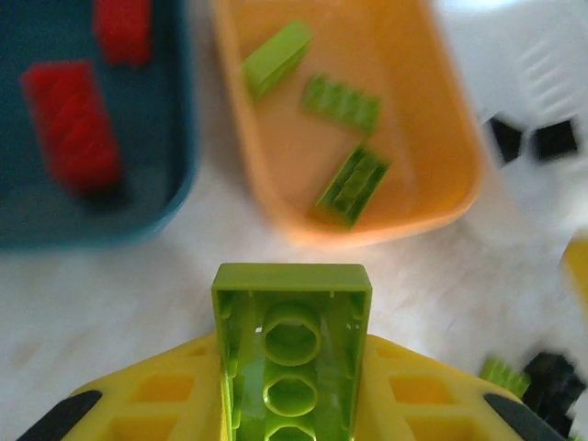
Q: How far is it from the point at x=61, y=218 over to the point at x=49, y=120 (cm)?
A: 6.3
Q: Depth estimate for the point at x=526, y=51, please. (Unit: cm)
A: 36.4
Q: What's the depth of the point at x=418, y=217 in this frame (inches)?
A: 8.9
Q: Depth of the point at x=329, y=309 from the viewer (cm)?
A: 8.0
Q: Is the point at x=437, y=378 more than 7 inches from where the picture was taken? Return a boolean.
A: false
